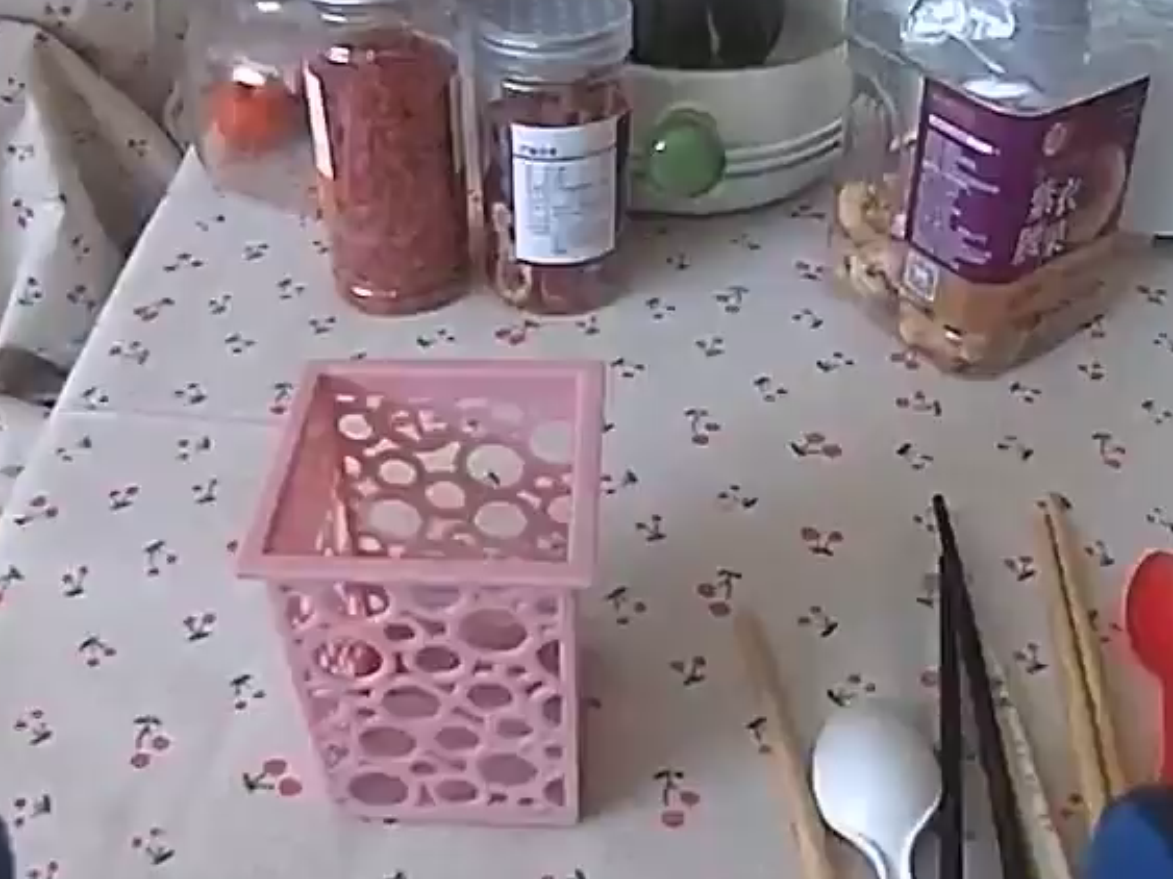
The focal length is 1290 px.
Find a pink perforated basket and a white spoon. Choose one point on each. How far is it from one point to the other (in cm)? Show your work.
Pink perforated basket: at (396, 677), depth ≈ 29.1 cm
White spoon: at (871, 771), depth ≈ 32.1 cm
Gap across the image ≈ 12.4 cm
Depth gap = 32.1 − 29.1 = 3.0 cm
Straight-line distance = √(gap across the image² + depth gap²) = √(12.4² + 3.0²) = 12.8 cm
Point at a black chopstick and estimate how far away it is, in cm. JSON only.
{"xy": [988, 725], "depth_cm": 33.8}
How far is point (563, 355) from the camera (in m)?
0.481
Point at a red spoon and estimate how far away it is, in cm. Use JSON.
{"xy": [1161, 603], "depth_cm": 36.5}
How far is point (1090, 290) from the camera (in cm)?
47.4
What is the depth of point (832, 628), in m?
0.379
